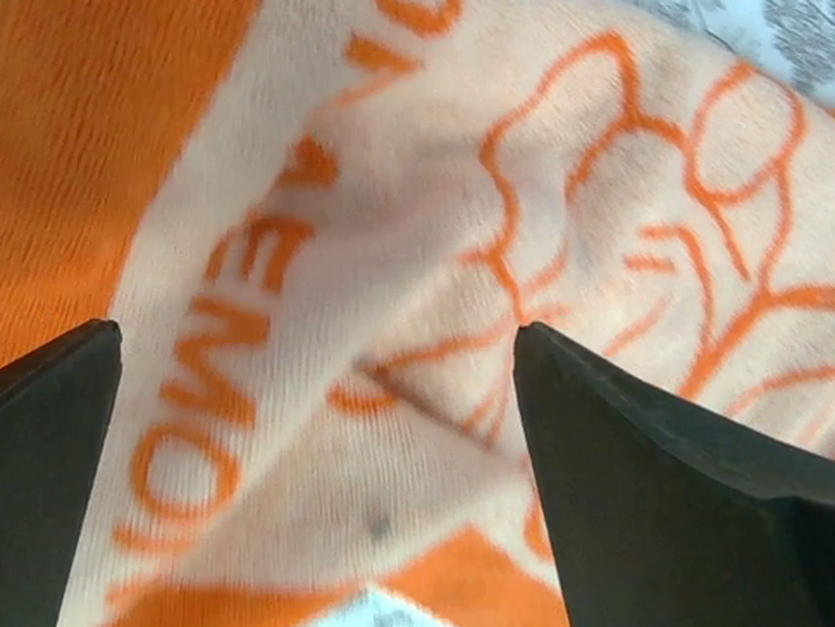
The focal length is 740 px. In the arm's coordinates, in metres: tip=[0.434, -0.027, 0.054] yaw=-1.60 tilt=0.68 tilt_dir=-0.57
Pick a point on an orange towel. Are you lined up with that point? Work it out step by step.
Orange towel: pixel (317, 155)
Spot straight below the gripper: (273, 293)
Offset right in the picture ≈ 0.013 m
Offset up in the picture ≈ 0.030 m
Picture right, in the arm's axes = (cos(yaw), sin(yaw)) = (cos(-1.60), sin(-1.60)) = (-0.029, -1.000)
Picture up, in the arm's axes = (-sin(yaw), cos(yaw)) = (1.000, -0.029)
Move = offset right · picture right + offset up · picture up = 0.013 · (-0.029, -1.000) + 0.030 · (1.000, -0.029) = (0.030, -0.014) m
Target = tip + move = (0.434, -0.027) + (0.030, -0.014) = (0.464, -0.041) m
Distance to move = √(0.030² + (-0.014)²) = 0.033 m
Lined up (within 0.02 m)? 0.033 ≥ 0.02, so no
